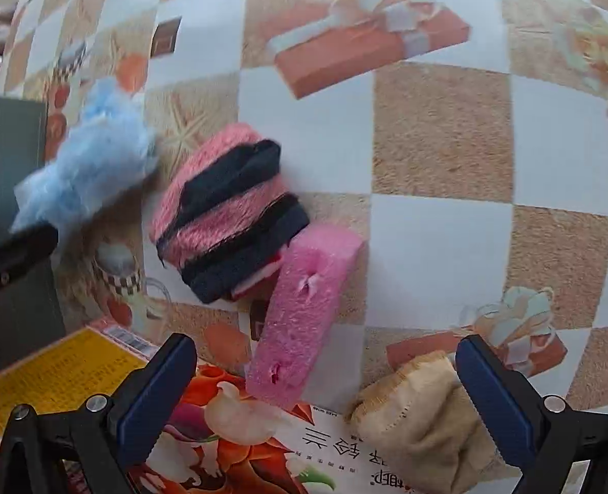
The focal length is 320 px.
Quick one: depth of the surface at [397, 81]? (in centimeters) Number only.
12.4
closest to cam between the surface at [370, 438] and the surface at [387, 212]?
surface at [370, 438]
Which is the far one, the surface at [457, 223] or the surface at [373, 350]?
surface at [373, 350]
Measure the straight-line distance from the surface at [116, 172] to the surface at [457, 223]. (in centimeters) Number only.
16.8
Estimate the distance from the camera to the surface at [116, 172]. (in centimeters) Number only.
13.9
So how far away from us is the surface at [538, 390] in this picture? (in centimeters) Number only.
13.1
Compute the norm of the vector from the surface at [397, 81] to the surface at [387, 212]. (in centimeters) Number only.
6.2
